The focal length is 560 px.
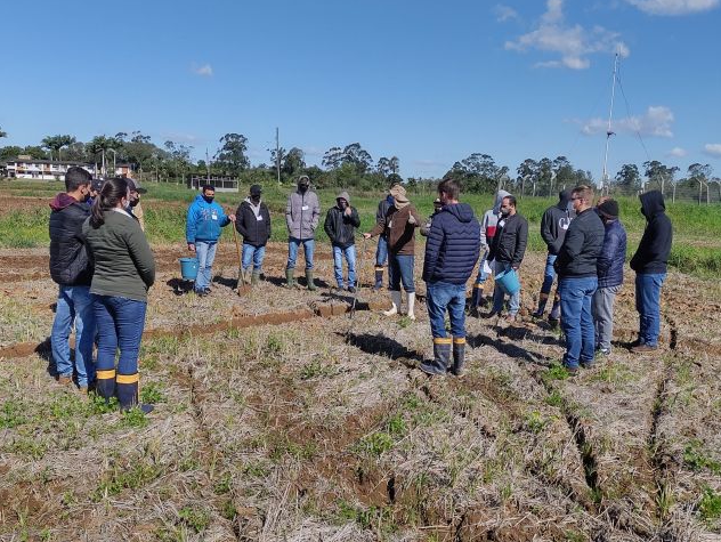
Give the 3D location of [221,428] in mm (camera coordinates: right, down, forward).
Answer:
(-1148, 1305, 4620)

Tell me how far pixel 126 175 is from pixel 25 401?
180 inches

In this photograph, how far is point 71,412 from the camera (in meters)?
4.71

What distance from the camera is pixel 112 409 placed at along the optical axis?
475cm

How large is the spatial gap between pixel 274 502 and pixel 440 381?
254 cm

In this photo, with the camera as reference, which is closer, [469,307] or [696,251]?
[469,307]

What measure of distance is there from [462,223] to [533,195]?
3869 centimetres

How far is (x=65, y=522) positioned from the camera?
11.2ft

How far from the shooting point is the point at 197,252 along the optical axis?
29.6ft

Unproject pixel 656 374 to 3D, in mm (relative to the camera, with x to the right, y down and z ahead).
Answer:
(3267, 1146, 6151)

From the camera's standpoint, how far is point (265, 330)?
24.6ft

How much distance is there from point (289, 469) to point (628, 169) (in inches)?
3075

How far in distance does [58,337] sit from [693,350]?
24.2ft

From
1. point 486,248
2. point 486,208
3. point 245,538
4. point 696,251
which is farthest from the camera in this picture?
point 486,208

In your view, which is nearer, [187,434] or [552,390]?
[187,434]

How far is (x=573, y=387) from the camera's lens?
570cm

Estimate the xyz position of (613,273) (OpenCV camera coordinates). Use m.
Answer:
(2.94, 0.03, 6.48)

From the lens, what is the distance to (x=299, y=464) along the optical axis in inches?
162

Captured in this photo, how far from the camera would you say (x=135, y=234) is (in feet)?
14.8

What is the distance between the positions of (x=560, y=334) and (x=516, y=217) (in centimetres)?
174

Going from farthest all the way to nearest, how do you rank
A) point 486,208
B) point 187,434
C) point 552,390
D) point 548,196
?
point 548,196 → point 486,208 → point 552,390 → point 187,434

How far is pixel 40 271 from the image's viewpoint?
36.4ft

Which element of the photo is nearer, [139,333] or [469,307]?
[139,333]
